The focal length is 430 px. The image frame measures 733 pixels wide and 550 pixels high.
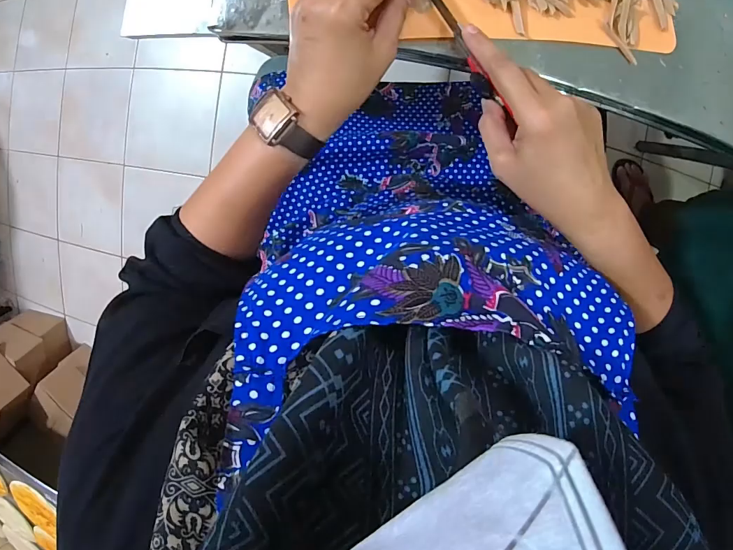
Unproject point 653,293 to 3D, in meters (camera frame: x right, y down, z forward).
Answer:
(0.216, 0.018, 0.270)

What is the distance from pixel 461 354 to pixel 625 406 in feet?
0.318

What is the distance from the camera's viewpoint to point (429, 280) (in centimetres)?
20.5

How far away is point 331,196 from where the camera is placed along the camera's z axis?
52.9 cm

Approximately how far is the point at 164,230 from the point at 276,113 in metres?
0.133

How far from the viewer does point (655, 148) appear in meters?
0.953

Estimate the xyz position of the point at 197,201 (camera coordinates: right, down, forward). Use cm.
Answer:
(-12.9, -5.6, 30.7)

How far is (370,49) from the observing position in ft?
0.814

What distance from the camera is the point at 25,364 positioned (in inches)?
41.58

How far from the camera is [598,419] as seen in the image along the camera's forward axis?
150 millimetres

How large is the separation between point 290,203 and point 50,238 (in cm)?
124.7

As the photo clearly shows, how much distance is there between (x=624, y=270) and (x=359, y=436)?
21.2 cm

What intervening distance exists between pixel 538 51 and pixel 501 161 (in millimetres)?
115

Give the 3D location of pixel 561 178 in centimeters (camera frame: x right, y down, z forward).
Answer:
(12.4, -5.8, 24.6)

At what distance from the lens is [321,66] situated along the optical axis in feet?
0.814

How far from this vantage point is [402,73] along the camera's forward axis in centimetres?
60.8

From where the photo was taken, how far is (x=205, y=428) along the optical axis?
17.7 centimetres

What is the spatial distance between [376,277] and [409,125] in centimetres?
44.2
